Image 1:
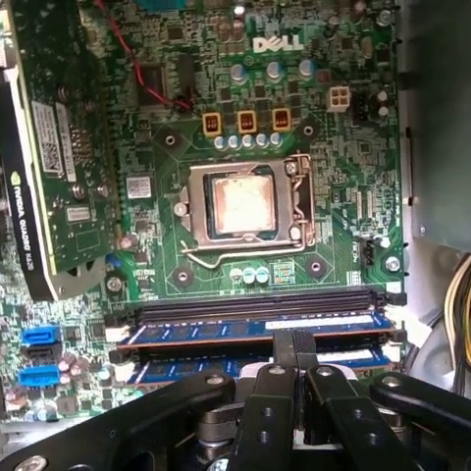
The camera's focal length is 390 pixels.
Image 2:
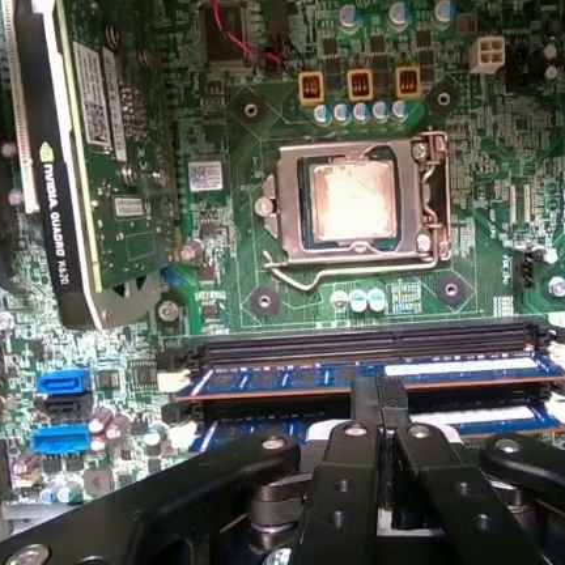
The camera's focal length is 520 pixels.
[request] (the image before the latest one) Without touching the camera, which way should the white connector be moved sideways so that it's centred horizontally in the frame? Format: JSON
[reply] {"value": "left"}
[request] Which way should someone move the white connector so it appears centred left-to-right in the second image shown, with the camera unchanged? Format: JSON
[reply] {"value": "left"}
